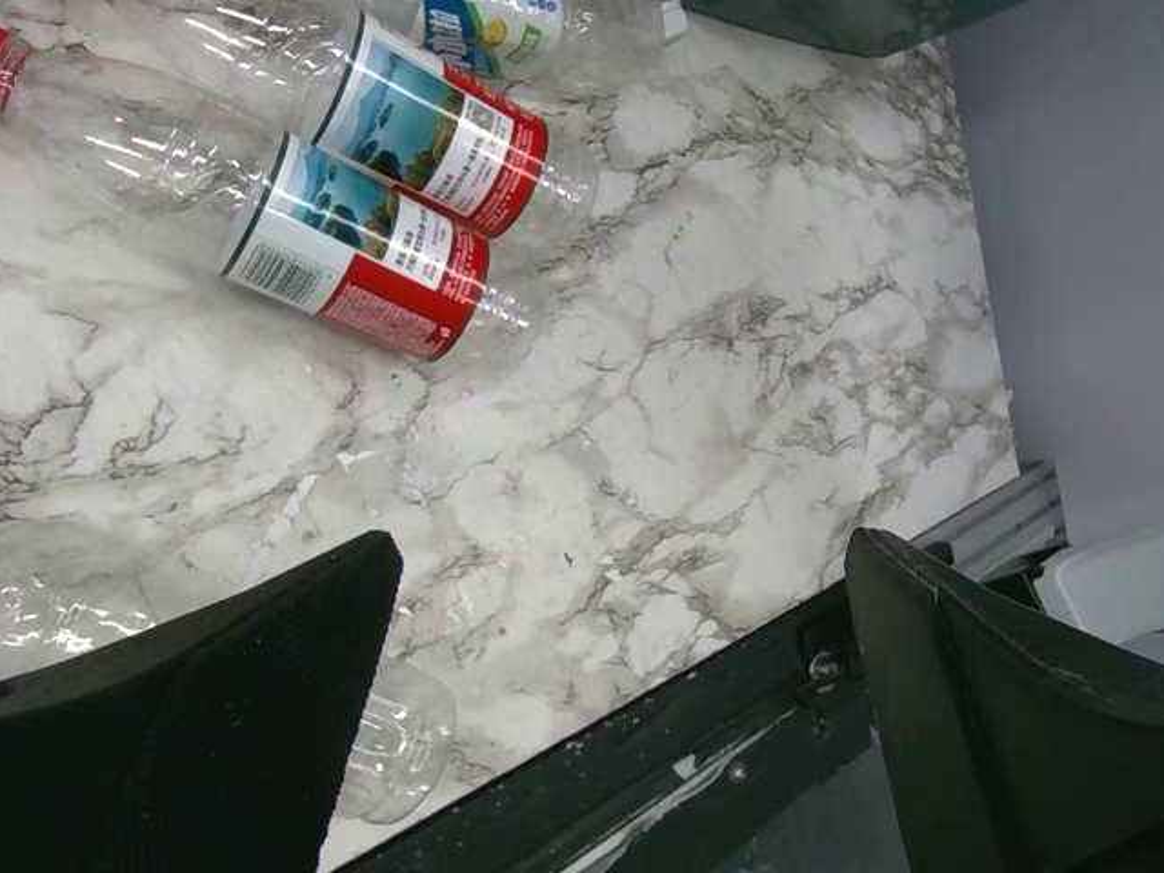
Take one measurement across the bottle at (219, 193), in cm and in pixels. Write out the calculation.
Physical size: about 6.4 cm
Opposite edges: (189, 261), (254, 116)
Size in the image = sqrt((254 - 189)^2 + (261 - 116)^2) = 159 px
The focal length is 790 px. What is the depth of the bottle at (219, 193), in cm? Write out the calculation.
Distance from the camera = focal length * physical size / size in the image = 790 * 6.4 / 159 = 31.8 cm
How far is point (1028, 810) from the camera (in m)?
0.080
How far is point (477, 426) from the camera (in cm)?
40.5
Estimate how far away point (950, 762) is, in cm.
10.0
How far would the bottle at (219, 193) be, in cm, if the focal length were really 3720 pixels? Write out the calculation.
Distance from the camera = focal length * physical size / size in the image = 3720 * 6.4 / 159 = 149.7 cm
